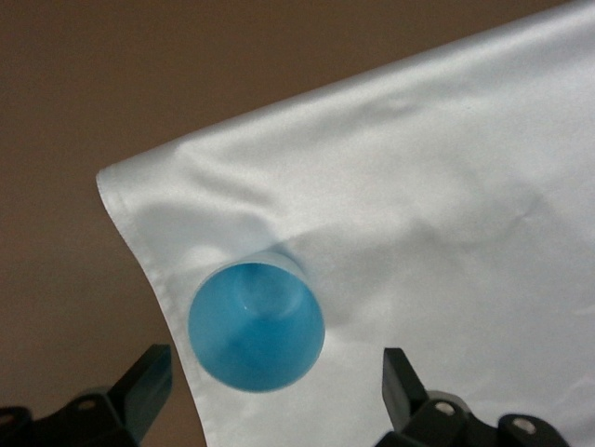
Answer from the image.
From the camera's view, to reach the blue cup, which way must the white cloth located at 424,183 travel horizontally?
left
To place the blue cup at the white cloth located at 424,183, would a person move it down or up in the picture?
up
